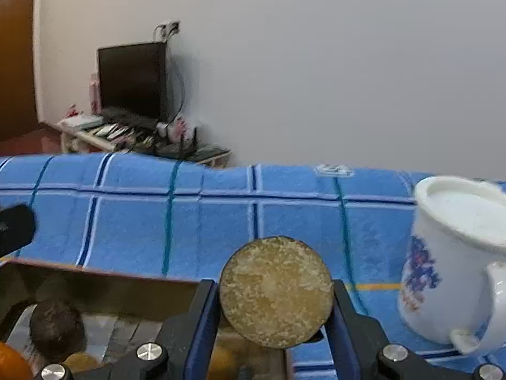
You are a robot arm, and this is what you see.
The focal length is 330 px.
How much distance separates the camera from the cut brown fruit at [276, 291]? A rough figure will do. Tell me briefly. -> Roughly 102 mm.
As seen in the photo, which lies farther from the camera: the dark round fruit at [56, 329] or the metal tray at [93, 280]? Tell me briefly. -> The metal tray is more distant.
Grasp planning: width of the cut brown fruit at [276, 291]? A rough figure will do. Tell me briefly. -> Something like 36 mm.
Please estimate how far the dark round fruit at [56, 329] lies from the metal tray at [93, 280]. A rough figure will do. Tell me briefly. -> roughly 42 mm
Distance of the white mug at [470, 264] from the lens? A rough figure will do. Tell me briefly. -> The white mug at [470, 264] sits about 166 mm away.
